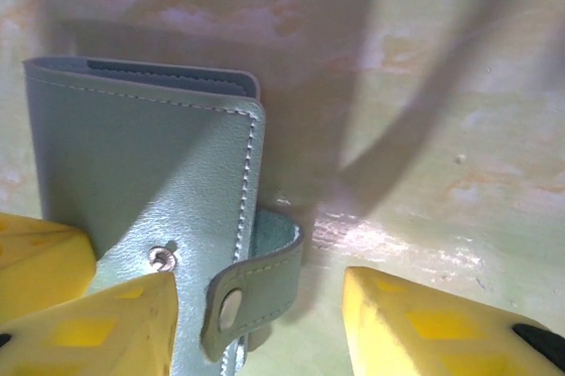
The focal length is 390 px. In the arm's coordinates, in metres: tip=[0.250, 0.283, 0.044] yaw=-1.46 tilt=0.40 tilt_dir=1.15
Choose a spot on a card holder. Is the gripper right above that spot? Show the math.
Card holder: pixel (147, 149)
Going straight down, the gripper lands at: (259, 288)
Gap right in the picture: about -0.034 m
Gap up in the picture: about 0.030 m
Picture right, in the arm's axes = (cos(yaw), sin(yaw)) = (cos(-1.46), sin(-1.46)) = (0.111, -0.994)
Picture up, in the arm's axes = (-sin(yaw), cos(yaw)) = (0.994, 0.111)
Move = gap right * picture right + gap up * picture up = -0.034 * (0.111, -0.994) + 0.030 * (0.994, 0.111) = (0.026, 0.037) m
Goal = tip + move = (0.250, 0.283) + (0.026, 0.037) = (0.276, 0.320) m
Distance to move = sqrt(0.026^2 + 0.037^2) = 0.045 m
Lined up (within 0.02 m)? 0.045 >= 0.02, so no
